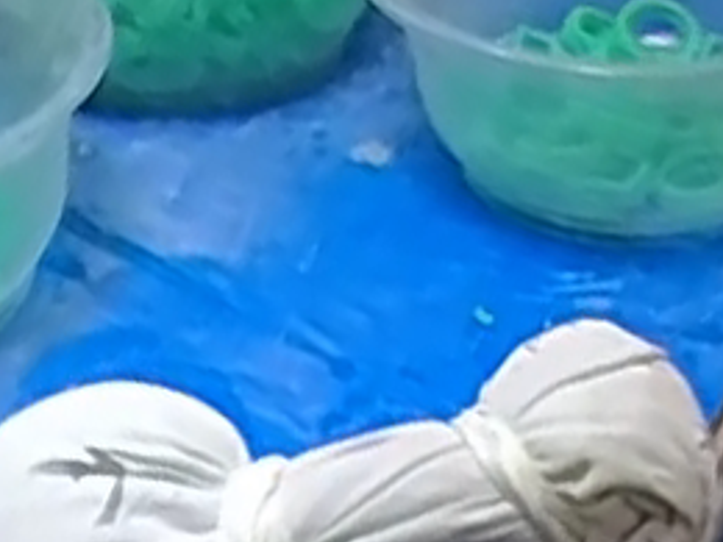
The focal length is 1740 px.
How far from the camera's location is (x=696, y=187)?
1.380ft

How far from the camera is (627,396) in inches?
12.21

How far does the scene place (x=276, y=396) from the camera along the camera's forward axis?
38.2cm

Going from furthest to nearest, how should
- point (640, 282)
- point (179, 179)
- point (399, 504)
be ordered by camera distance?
point (179, 179) → point (640, 282) → point (399, 504)

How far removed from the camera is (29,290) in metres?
0.417

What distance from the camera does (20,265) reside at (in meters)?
0.409

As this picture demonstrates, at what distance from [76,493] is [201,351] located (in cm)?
10.2

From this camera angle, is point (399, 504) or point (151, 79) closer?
point (399, 504)

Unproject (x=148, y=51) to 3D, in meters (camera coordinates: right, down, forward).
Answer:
(-0.056, -0.058, 0.470)

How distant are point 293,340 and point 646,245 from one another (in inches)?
3.53

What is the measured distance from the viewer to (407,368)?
0.388 metres

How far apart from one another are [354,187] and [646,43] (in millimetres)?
94

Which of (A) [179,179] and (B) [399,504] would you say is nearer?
(B) [399,504]

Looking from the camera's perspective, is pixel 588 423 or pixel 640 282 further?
pixel 640 282

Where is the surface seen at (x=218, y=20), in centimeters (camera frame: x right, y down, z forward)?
(-3.8, -6.7, 47.0)

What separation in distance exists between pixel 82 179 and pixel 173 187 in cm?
2.4

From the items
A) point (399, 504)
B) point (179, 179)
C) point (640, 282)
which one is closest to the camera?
point (399, 504)

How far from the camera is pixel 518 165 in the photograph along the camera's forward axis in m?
0.418

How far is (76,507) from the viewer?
0.295m

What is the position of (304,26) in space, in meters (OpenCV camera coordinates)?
(-0.015, -0.067, 0.477)

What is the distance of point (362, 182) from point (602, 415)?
0.539 feet

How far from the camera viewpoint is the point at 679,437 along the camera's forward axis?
1.017 ft

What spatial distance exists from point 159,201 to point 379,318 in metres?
0.076
